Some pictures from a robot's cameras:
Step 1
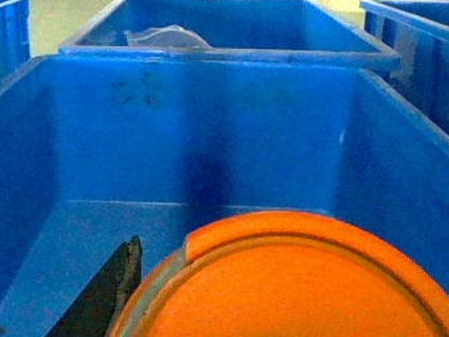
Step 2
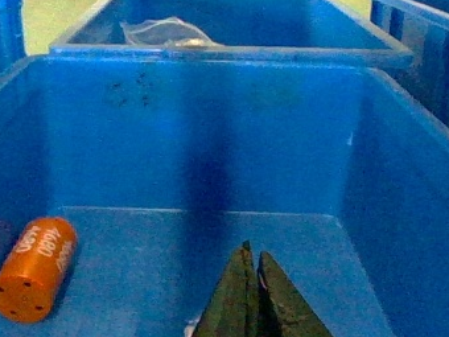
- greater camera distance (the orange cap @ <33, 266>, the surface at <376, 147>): the surface at <376, 147>
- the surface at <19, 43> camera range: 34.6 in
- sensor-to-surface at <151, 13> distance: 35.1 in
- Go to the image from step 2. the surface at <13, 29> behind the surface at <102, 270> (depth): 15.9 in
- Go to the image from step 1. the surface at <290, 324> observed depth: 2.5 in
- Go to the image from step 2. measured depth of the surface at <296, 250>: 19.3 in
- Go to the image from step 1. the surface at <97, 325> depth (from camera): 2.7 in
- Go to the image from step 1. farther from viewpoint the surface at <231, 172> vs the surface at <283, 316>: the surface at <231, 172>
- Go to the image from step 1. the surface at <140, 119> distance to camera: 20.4 in
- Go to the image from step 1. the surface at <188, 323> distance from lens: 2.6 in
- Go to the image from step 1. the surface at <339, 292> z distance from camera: 2.8 in
